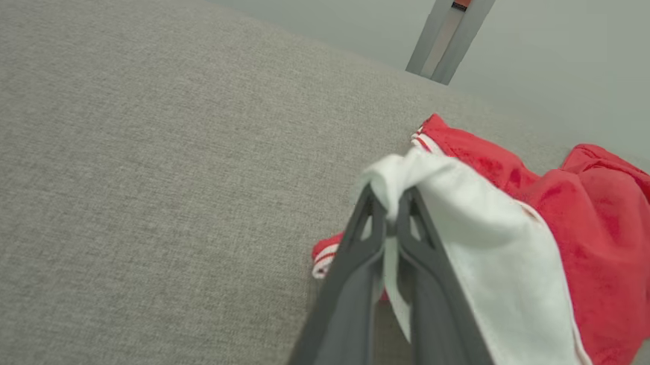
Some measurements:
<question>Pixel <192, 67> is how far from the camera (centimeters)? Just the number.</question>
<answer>27.7</answer>
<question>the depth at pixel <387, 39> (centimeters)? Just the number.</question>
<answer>67.5</answer>
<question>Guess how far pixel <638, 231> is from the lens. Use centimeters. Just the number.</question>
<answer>17.5</answer>
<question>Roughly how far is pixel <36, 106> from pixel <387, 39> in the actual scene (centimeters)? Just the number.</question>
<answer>58.8</answer>
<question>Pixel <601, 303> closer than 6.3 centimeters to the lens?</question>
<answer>No.</answer>
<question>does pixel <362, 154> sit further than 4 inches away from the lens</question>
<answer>Yes.</answer>
